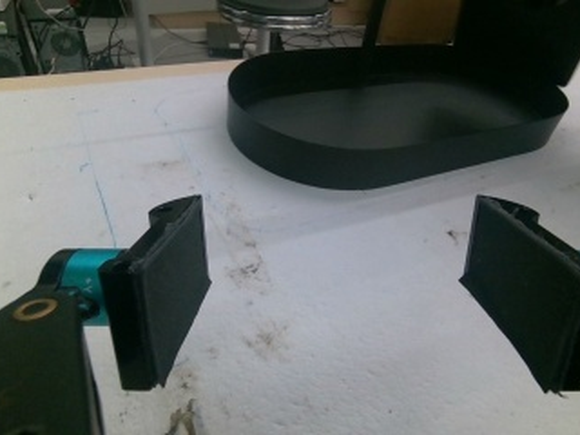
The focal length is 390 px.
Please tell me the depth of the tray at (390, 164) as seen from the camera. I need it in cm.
24.0 cm
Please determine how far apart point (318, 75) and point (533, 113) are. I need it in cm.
20.1 cm
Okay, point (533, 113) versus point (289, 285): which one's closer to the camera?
point (289, 285)
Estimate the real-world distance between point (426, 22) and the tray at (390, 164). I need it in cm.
254.6 cm
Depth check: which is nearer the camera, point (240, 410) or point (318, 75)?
point (240, 410)
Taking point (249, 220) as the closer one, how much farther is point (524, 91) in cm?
14.5 cm
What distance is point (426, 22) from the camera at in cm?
236.9 cm
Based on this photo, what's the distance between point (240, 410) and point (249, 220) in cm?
10.1 cm
